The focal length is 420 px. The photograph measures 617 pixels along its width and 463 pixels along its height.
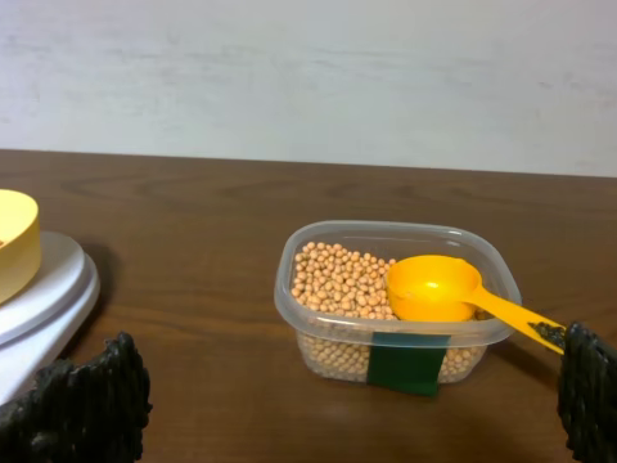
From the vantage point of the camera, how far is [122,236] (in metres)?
0.45

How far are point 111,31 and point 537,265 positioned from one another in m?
0.58

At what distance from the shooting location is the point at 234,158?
2.045 feet

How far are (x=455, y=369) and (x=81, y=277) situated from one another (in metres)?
0.29

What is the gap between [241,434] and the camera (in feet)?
0.85

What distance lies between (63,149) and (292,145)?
0.33 m

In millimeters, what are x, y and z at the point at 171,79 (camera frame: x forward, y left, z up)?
(569, 180, 203)

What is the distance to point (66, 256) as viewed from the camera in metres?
0.35

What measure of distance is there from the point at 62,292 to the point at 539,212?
0.51 metres

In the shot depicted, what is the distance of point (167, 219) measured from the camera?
0.48 metres

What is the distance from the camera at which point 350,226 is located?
0.33 metres

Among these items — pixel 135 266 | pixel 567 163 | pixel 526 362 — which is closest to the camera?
pixel 526 362

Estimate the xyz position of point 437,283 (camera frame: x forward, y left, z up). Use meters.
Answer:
(0.283, -0.090, -0.036)

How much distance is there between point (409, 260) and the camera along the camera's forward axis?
0.995 ft

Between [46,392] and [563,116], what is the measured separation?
2.144ft

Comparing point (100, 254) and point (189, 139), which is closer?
point (100, 254)

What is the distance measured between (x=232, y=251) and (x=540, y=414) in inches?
11.81

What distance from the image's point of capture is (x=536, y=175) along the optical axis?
0.59 metres

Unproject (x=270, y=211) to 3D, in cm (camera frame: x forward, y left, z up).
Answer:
(49.4, 4.3, 2.3)

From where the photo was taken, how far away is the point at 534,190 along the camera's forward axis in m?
0.55

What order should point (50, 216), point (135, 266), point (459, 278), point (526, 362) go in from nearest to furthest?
1. point (459, 278)
2. point (526, 362)
3. point (135, 266)
4. point (50, 216)

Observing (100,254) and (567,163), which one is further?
(567,163)

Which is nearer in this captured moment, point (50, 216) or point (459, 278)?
point (459, 278)
